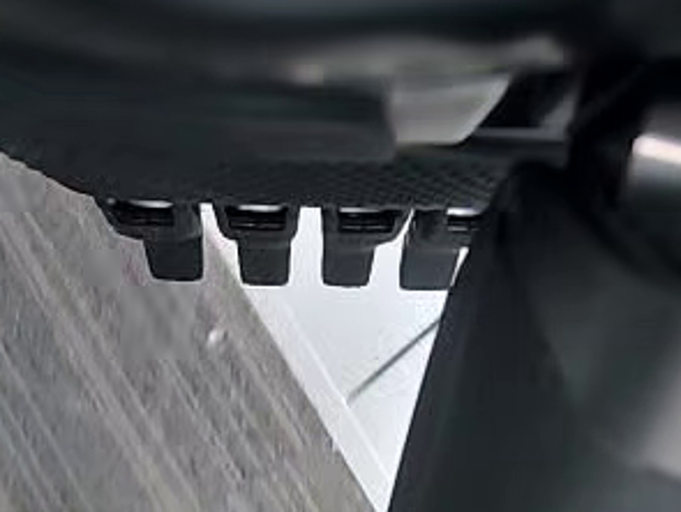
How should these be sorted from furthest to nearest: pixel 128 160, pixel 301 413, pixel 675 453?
pixel 301 413 > pixel 128 160 > pixel 675 453

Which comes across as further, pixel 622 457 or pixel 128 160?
pixel 128 160

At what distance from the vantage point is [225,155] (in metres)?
0.067

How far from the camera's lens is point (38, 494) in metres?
0.557

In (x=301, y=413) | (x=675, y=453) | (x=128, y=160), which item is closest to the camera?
(x=675, y=453)

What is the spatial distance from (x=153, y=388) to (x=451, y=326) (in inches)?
22.77

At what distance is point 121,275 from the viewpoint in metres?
0.635

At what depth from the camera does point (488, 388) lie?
58mm

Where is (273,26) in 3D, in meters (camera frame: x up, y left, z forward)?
(0.016, 0.005, 0.052)

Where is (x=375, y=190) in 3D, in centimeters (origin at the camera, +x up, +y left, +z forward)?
(0.7, -0.4, 8.1)

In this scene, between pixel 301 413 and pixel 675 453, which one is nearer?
pixel 675 453

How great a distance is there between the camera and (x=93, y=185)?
0.086 m

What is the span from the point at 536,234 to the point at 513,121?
0.041 feet

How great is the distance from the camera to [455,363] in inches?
2.49

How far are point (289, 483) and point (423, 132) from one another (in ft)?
1.905

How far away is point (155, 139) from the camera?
64 millimetres

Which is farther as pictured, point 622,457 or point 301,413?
point 301,413

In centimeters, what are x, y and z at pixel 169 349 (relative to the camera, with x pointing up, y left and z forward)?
(-8.5, 15.5, 62.1)

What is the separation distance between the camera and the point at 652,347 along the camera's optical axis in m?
0.048

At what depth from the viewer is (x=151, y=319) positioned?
626mm

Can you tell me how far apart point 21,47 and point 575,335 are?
0.047m

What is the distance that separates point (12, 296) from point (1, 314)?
19mm
